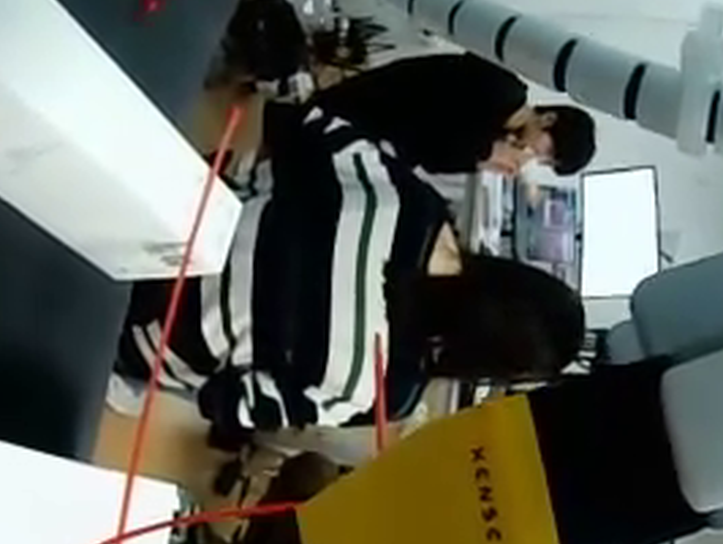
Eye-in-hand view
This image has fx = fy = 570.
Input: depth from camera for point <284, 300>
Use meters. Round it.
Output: 0.77 m
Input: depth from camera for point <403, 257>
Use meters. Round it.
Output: 0.79 m
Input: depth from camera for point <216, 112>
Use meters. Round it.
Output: 1.84 m
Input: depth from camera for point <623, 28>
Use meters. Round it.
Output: 2.43 m
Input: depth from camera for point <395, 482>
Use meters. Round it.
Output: 0.09 m
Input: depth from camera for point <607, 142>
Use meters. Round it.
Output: 3.23 m
